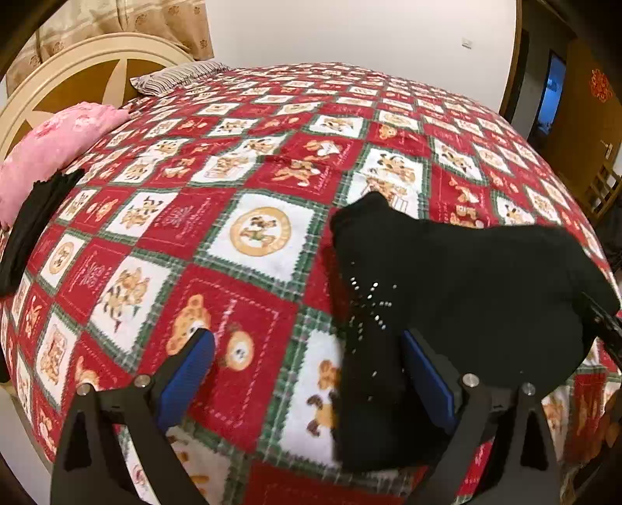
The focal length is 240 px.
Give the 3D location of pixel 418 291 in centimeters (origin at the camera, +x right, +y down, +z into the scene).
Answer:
(6.4, 1.5, 12.3)

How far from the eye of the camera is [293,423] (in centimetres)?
10.2

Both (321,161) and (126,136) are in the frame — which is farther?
(126,136)

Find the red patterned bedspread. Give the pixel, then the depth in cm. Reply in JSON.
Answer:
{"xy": [241, 233], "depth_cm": 17.6}

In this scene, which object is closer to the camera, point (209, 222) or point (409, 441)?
point (409, 441)

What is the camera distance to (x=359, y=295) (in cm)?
12.4

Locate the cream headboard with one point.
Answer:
[78,66]

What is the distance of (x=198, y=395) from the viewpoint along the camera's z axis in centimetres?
10.7

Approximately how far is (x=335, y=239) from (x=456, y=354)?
10.0 cm

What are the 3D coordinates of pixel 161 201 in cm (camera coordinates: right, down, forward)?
(-15.4, -6.9, 21.8)

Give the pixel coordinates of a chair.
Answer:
[601, 194]

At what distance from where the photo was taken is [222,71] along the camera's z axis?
0.929 m

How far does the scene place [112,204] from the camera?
22.4 centimetres

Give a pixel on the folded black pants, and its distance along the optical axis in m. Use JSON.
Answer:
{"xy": [459, 295], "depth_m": 0.119}

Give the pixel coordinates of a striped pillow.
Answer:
(175, 76)

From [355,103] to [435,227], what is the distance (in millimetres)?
380

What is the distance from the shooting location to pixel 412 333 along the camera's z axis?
101 mm

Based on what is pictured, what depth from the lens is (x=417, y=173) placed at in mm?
232

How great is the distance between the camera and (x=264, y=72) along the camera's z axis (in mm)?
736

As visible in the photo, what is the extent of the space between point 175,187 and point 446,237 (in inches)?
10.56

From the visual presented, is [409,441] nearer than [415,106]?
Yes

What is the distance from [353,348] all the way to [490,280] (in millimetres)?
100

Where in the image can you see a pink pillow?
[51,148]
